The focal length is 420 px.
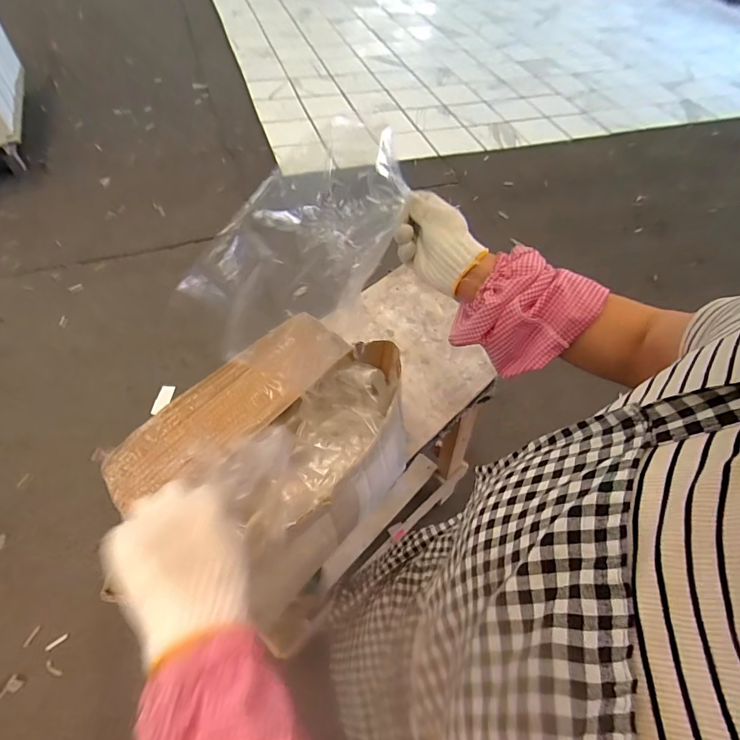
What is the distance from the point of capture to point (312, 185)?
1.269 feet

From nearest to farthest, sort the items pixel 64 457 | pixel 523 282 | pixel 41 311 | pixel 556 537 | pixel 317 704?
pixel 556 537, pixel 523 282, pixel 317 704, pixel 64 457, pixel 41 311

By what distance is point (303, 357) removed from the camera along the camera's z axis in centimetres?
53.7

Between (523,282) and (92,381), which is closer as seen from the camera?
(523,282)

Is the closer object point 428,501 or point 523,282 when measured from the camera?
point 523,282

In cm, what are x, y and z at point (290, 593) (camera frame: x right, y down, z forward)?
(-9.6, 26.9, 50.4)

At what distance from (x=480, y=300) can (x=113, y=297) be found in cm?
182.1

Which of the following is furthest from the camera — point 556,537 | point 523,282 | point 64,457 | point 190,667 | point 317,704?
point 64,457

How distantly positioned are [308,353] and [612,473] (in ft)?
1.297

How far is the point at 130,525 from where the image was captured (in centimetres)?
31.1

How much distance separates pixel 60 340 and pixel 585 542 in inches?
80.74

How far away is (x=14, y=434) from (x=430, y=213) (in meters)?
1.589

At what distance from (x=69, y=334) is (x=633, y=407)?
2041 mm

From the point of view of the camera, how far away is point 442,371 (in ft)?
2.557

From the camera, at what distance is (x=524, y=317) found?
0.425 m

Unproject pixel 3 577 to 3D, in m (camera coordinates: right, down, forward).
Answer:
(-1.029, 0.581, 1.177)

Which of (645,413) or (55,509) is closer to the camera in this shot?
(645,413)

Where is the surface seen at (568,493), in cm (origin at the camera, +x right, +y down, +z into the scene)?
(10.4, 6.5, 22.0)

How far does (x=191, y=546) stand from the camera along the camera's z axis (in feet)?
0.973

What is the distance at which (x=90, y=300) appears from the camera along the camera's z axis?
181.6cm

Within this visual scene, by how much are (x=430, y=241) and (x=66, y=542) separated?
1.421 metres

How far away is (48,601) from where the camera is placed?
3.763 feet

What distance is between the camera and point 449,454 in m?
1.161
